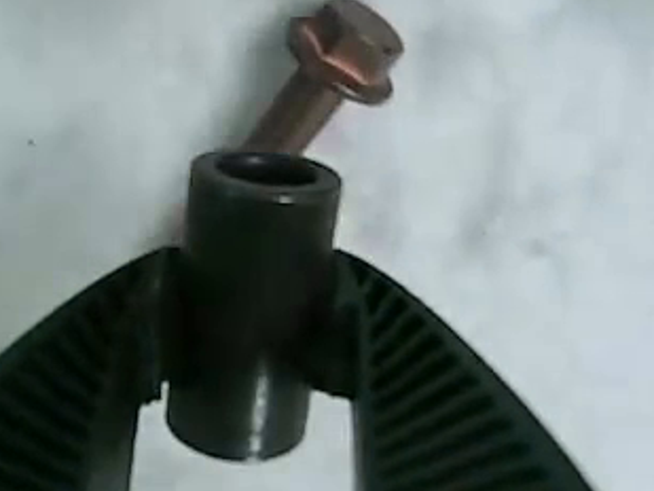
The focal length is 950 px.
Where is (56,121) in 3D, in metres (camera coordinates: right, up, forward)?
(-0.049, 0.022, 0.169)

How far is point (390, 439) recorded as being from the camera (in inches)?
4.03

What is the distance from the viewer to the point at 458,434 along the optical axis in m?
0.102

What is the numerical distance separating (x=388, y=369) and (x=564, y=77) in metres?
0.076

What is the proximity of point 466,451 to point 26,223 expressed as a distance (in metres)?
0.110

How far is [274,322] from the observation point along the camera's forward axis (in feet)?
0.404

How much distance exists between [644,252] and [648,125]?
0.025 metres

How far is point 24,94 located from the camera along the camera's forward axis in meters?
0.167

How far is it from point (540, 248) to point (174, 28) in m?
0.079

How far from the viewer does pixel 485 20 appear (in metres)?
0.160

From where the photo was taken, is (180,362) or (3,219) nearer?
(180,362)

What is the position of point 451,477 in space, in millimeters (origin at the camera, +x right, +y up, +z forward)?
(12, -23, 96)

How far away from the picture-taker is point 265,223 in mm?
118

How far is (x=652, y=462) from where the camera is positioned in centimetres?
20.5

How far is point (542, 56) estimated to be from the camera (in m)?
0.164

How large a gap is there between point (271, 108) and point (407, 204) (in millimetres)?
32

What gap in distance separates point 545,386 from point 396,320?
0.277 ft

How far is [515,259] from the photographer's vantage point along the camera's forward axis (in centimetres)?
18.2

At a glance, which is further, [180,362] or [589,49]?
[589,49]

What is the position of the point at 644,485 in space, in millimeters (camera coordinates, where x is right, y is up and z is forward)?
(66, -50, 208)

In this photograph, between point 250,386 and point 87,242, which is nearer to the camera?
point 250,386
